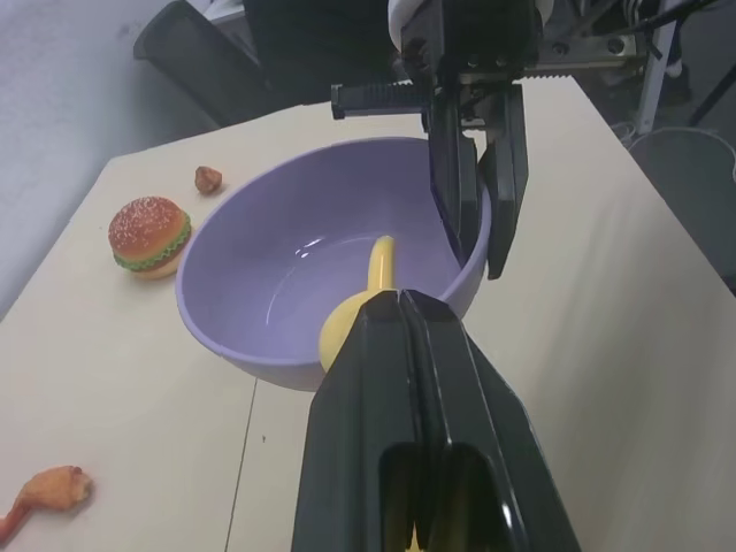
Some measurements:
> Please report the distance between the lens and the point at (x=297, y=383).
About 0.145 m
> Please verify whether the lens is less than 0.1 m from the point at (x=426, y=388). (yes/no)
Yes
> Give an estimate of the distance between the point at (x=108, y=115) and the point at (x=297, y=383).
About 0.856 m
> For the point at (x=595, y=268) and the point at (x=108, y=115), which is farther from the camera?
The point at (x=108, y=115)
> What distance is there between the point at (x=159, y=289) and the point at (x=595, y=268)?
About 0.417 m
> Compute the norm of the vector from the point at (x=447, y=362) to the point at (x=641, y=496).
About 0.247 m
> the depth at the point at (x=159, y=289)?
About 0.478 m
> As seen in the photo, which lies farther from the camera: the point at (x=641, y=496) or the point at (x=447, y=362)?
The point at (x=641, y=496)
